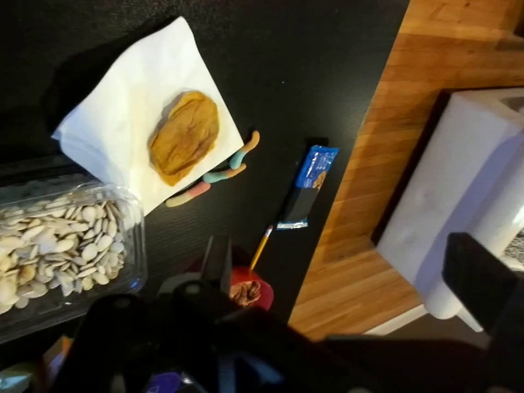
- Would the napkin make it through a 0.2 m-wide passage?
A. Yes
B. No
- A
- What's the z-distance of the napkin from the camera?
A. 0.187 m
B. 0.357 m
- B
